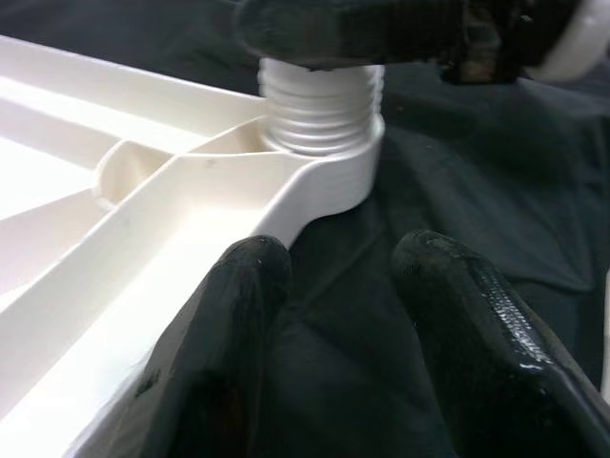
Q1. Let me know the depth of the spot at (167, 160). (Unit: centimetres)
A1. 17.4 centimetres

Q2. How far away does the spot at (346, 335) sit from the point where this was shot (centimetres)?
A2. 15.4 centimetres

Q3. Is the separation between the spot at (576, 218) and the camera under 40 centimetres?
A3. Yes

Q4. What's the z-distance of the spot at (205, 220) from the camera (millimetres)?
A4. 174 millimetres

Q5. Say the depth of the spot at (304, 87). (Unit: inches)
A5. 5.5 inches

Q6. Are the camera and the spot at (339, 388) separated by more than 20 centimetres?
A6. No

